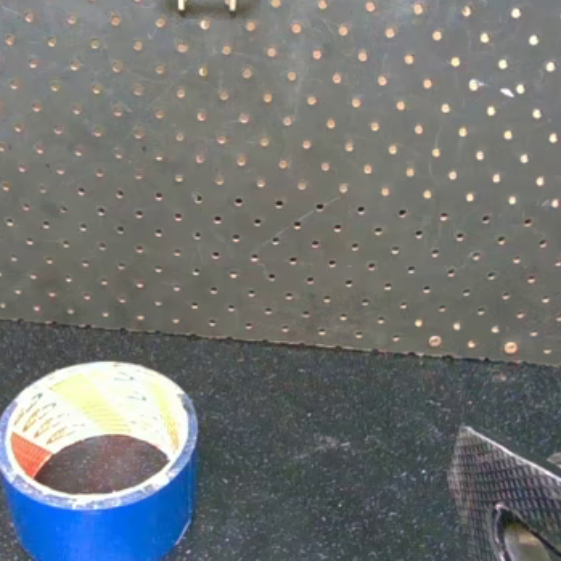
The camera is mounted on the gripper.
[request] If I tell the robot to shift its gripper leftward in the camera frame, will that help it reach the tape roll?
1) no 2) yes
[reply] 2
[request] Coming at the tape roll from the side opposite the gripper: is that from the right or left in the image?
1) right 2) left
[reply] 2
